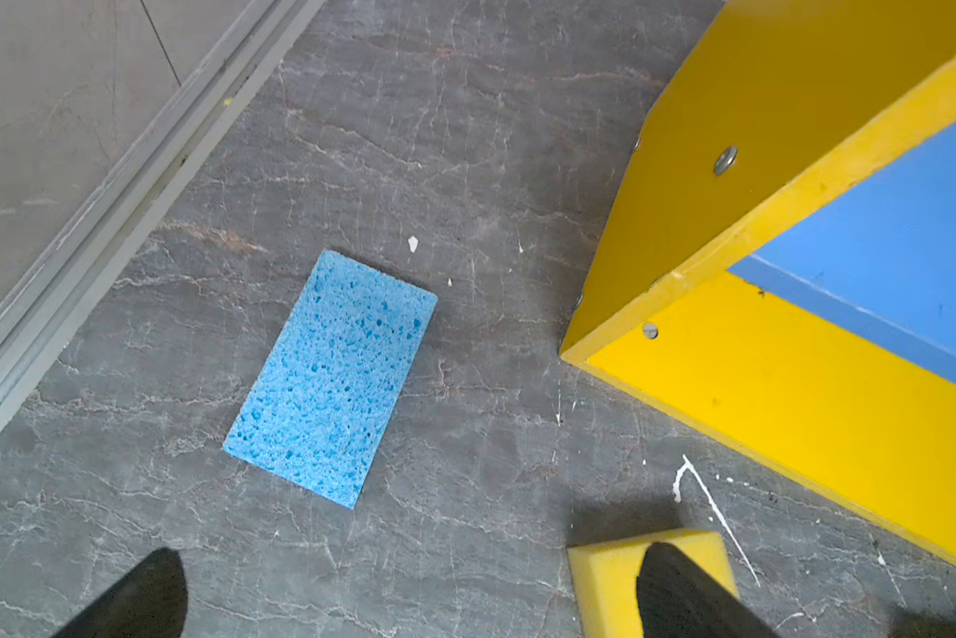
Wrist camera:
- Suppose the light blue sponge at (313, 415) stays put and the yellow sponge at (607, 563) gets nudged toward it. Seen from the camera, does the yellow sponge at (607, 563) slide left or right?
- Left
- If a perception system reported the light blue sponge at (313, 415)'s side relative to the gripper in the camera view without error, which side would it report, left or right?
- Left
